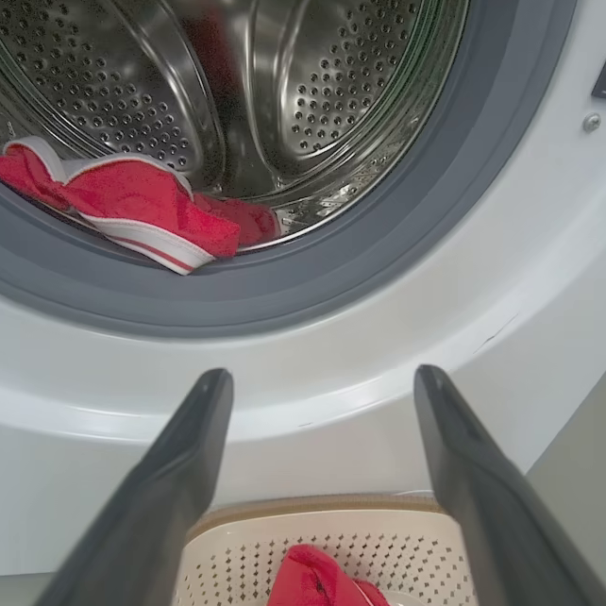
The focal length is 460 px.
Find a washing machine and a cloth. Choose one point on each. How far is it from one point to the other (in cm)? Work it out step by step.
Washing machine: pixel (492, 133), depth ≈ 22.6 cm
Cloth: pixel (130, 196), depth ≈ 29.2 cm
Gap in the image plane ≈ 20.8 cm
Depth gap = 29.2 - 22.6 = 6.6 cm
Distance = sqrt(gap in the image plane^2 + depth gap^2) = sqrt(20.8^2 + 6.6^2) = 21.8 cm
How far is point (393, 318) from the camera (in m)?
0.30
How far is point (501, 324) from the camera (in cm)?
29.6
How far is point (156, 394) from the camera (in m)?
0.31
